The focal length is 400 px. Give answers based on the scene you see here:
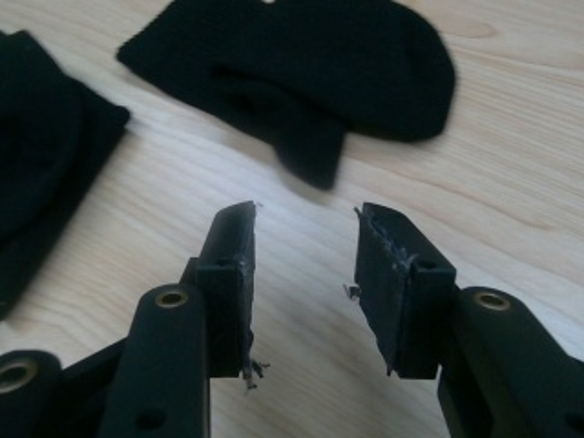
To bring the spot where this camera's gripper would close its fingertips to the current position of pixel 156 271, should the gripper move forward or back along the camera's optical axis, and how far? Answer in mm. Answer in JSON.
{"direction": "forward", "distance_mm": 25}

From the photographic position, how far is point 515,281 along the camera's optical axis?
0.455 ft

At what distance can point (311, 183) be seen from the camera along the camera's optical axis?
0.15 meters

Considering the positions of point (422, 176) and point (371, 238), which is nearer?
point (371, 238)

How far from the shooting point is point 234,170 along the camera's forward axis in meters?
0.16

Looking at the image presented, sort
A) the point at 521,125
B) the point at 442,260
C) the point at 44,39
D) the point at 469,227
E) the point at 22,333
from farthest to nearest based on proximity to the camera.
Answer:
the point at 44,39 > the point at 521,125 > the point at 469,227 > the point at 22,333 > the point at 442,260

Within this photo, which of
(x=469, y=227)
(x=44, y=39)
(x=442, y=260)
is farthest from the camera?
(x=44, y=39)

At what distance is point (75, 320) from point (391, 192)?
0.12 m

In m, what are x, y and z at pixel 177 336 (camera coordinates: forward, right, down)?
(0.060, -0.017, 0.018)

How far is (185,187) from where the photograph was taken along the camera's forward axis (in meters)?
0.15

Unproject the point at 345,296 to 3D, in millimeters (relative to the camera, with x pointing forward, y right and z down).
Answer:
(135, 18, 26)

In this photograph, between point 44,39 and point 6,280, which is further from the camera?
point 44,39

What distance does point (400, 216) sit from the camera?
9.5 centimetres

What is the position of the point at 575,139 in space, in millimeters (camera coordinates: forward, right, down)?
(168, 115, -32)

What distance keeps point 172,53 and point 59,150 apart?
70 mm

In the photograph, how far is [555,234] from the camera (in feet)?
0.48

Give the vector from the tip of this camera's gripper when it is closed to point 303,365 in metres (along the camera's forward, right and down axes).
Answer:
(0.011, 0.002, 0.039)

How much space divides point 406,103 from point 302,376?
0.360 ft

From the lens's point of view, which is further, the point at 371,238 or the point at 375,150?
the point at 375,150

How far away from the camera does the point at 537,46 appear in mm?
193

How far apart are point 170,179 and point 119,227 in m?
0.03

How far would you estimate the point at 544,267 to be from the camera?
14.1cm

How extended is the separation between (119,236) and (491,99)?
0.17m

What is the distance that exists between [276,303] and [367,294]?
46 mm

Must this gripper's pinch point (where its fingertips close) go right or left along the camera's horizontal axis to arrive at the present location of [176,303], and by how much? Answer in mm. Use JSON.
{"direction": "left", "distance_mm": 22}

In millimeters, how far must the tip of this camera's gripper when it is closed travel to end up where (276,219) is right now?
37

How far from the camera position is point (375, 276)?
89mm
